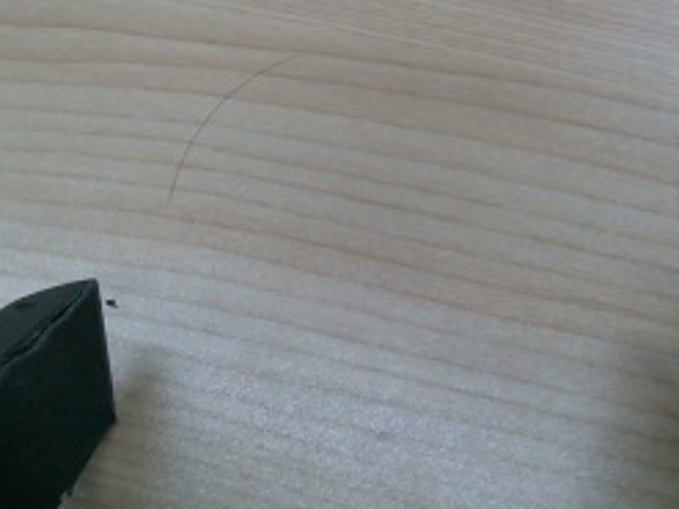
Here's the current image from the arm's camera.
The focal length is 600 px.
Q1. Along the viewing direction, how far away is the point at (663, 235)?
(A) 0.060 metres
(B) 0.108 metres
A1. B

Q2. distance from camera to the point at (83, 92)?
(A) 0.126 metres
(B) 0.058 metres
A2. A

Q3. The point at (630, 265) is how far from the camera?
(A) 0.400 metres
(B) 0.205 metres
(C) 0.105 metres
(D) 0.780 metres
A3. C

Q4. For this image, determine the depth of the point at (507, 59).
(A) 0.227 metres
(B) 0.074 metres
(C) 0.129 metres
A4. C

